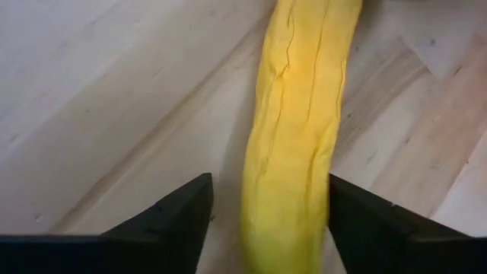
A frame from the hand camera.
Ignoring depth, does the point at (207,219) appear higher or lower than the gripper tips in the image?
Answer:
lower
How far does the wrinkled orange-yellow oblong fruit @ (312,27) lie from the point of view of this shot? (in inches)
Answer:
4.0
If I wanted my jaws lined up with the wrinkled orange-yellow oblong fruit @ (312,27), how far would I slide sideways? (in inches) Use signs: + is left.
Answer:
-0.7
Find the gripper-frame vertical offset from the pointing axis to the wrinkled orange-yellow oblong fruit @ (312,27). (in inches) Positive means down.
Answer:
-2.5
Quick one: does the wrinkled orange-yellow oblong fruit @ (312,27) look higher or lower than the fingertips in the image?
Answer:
higher
